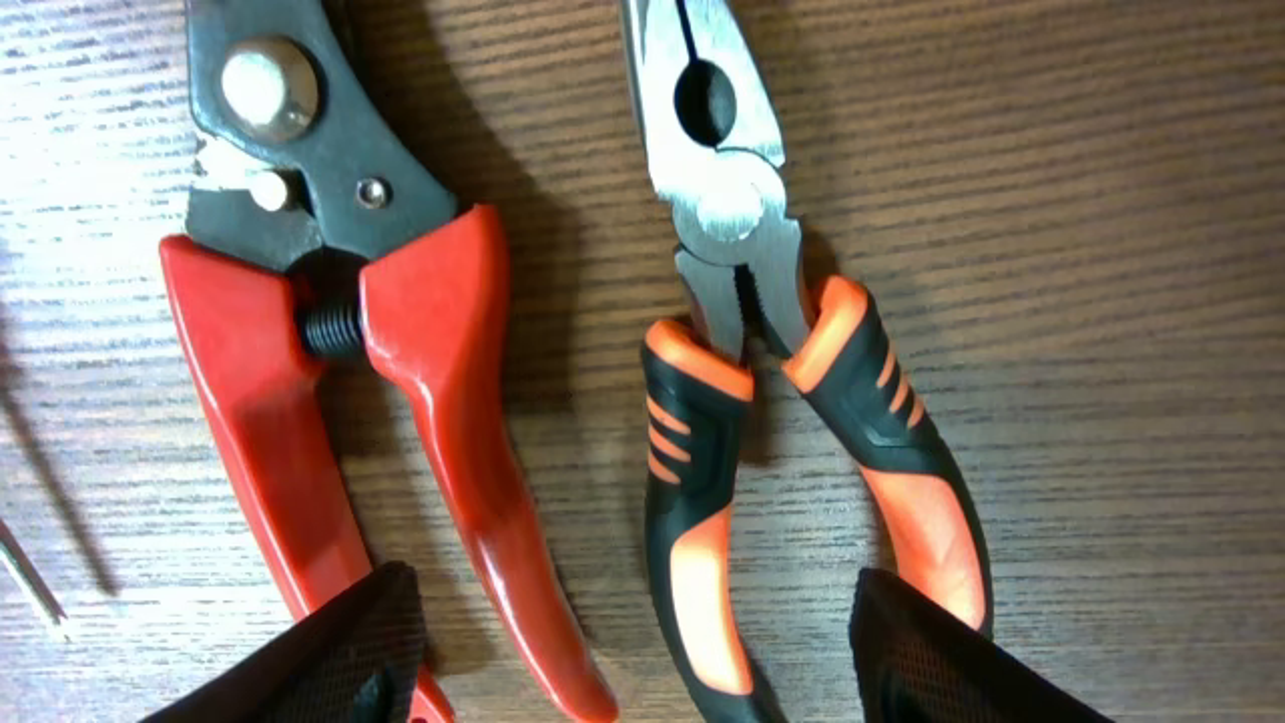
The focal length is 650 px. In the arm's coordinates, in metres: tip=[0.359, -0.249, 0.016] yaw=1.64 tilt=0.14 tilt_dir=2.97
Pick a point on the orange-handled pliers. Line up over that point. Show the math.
Orange-handled pliers: at (703, 107)
Spot straight below the gripper: (632, 543)
Gap right in the image ≈ 0.011 m
Gap up in the image ≈ 0.068 m
Image right, in the arm's axes = (cos(yaw), sin(yaw)) = (cos(1.64), sin(1.64)) = (-0.069, 0.998)
Image up, in the arm's axes = (-sin(yaw), cos(yaw)) = (-0.998, -0.069)
Move = gap right * image right + gap up * image up = 0.011 * (-0.069, 0.998) + 0.068 * (-0.998, -0.069) = (-0.069, 0.006) m
Goal = tip + move = (0.359, -0.249) + (-0.069, 0.006) = (0.290, -0.243) m
Distance to move = sqrt((-0.069)^2 + 0.006^2) = 0.069 m
Lined up to begin with (within 0.02 m)? 0.069 >= 0.02, so no
